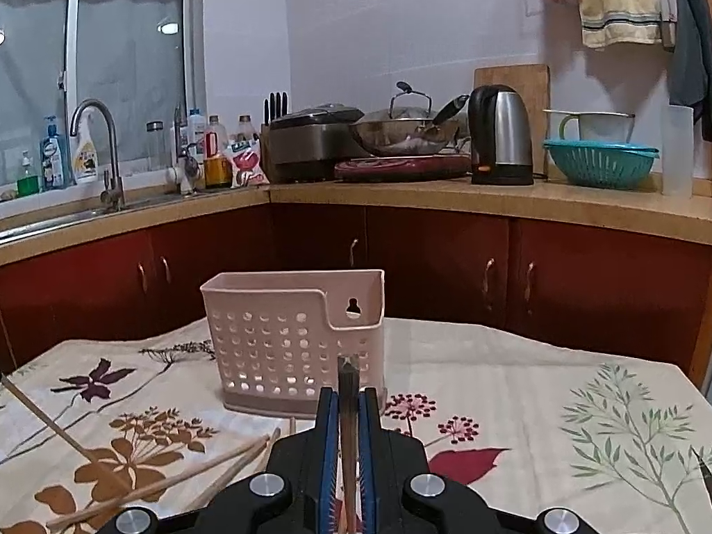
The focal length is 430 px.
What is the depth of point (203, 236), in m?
1.073
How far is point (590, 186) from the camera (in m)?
0.879
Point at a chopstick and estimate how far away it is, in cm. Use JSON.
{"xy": [56, 523], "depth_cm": 27.9}
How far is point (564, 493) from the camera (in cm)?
30.2
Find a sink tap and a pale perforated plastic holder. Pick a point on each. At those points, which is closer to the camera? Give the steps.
Sink tap: at (114, 190), depth ≈ 123.3 cm
Pale perforated plastic holder: at (280, 328), depth ≈ 42.0 cm
Comparison: 42.0 < 123.3
Answer: pale perforated plastic holder
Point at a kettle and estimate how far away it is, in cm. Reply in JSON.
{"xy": [496, 108], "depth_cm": 82.4}
